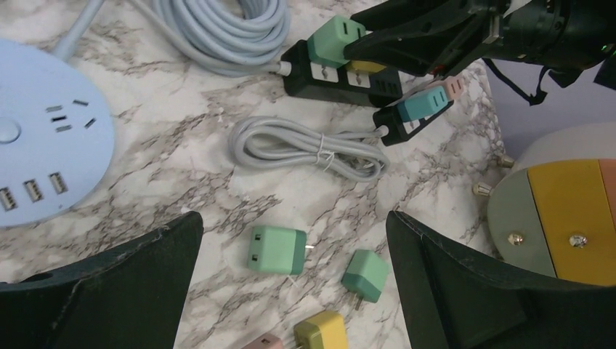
Find the true width of the green plug at pixel (277, 251). In mm, please. Just the number.
51

Work out whether the green plug at pixel (277, 251) or the round blue power strip at pixel (57, 123) is the more distant one.
green plug

For the log: distance between the green plug at pixel (277, 251) and the round blue power strip at pixel (57, 123)? In mm, please. Just the number.
181

